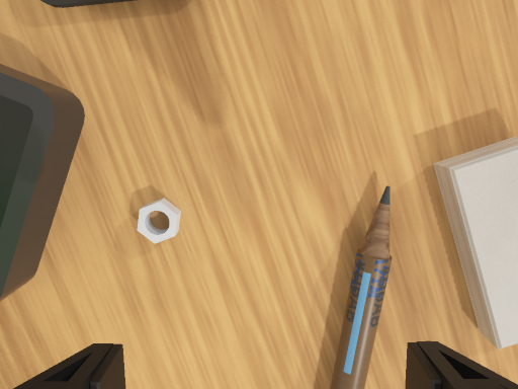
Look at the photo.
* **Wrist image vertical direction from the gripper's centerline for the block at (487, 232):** Up
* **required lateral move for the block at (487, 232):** Right
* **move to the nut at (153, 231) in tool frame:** Left by 4.7 centimetres; up by 1.2 centimetres; forward by 8.8 centimetres
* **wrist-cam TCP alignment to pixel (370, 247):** Right by 4.4 centimetres; up by 0.7 centimetres
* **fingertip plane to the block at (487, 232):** 7.5 centimetres
